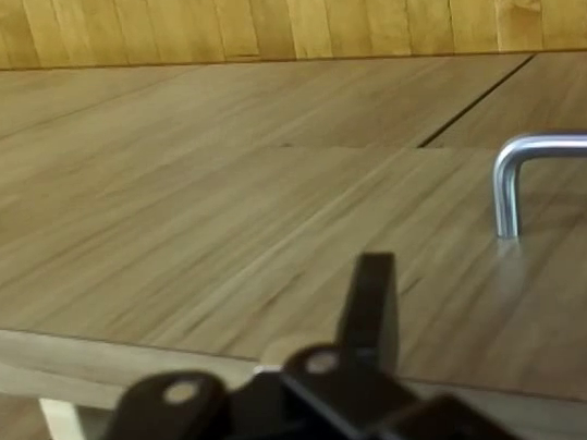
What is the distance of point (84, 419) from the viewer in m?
0.268

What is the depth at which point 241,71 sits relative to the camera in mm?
970

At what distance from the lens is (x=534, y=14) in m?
0.874

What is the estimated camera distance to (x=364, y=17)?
3.259ft

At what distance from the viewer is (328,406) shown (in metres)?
0.108

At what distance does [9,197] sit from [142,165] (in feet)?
0.301

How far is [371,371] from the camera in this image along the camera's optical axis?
11.5cm

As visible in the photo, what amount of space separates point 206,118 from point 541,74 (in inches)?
12.56

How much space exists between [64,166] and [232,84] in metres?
0.273

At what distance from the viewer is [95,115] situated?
33.62 inches

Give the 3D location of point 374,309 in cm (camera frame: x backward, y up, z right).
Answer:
(-13.3, -1.5, 1.4)

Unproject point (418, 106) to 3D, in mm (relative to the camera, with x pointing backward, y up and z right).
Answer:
(-685, 99, 108)

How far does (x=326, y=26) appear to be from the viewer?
1.025 metres

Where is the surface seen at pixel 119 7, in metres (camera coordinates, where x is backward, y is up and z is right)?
(-1.202, 0.303, -0.240)

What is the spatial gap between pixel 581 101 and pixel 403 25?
38.4cm

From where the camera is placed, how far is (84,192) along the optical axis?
0.599 metres
